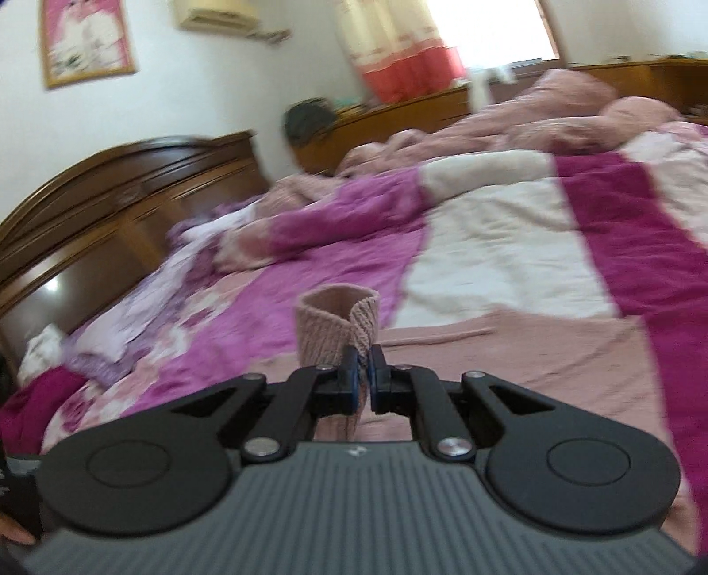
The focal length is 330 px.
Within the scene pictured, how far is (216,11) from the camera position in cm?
151.5

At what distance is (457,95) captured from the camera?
192.8 cm

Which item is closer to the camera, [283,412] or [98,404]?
[283,412]

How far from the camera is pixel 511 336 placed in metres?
0.310

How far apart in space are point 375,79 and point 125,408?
8.485ft

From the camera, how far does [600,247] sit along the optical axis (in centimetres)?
38.5

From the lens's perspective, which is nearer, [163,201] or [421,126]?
[163,201]

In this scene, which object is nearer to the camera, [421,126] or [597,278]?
[597,278]

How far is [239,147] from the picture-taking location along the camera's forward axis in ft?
6.247

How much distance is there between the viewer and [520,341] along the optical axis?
30.0cm

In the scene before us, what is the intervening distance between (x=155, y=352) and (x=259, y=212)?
62.7cm

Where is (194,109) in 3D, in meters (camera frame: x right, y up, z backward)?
(-0.996, 0.992, -1.621)

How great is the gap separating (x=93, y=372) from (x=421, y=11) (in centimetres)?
272.5

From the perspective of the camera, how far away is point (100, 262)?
3.146ft

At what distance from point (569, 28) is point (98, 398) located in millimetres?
3278

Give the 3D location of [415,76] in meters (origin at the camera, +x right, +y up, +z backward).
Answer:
(0.419, 1.486, -2.129)

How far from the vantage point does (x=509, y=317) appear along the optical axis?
1.074 ft
